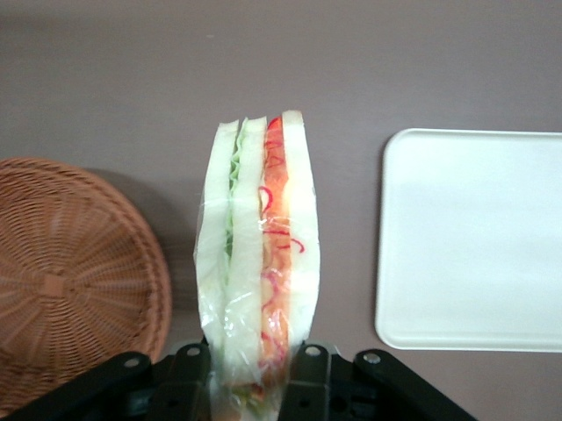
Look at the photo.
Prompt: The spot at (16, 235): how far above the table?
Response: 1.8 centimeters

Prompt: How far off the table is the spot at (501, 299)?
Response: 0.0 centimeters

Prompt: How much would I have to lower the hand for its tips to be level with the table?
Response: 25.0 centimeters

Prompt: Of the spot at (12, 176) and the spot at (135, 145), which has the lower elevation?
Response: The spot at (135, 145)

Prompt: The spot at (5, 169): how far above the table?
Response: 5.9 centimeters

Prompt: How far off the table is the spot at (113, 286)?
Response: 1.6 centimeters

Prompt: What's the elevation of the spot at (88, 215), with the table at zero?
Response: 1.8 centimeters

